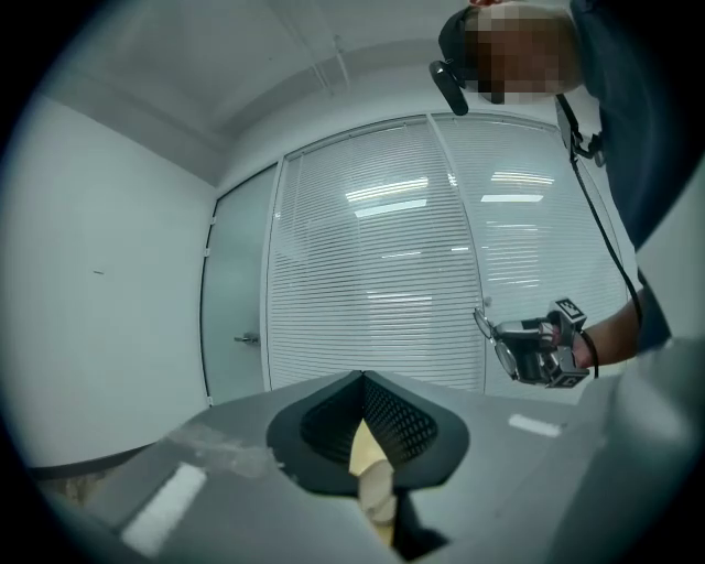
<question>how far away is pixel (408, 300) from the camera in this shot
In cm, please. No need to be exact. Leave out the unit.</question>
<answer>70</answer>
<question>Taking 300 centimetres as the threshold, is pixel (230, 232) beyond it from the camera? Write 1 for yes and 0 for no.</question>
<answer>0</answer>
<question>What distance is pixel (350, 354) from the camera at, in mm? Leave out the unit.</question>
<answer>728</answer>
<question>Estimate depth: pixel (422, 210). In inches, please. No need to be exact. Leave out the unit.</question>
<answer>29</answer>
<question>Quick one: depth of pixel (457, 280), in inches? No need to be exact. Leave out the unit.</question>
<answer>25</answer>
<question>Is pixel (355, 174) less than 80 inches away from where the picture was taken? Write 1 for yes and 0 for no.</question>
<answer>1</answer>
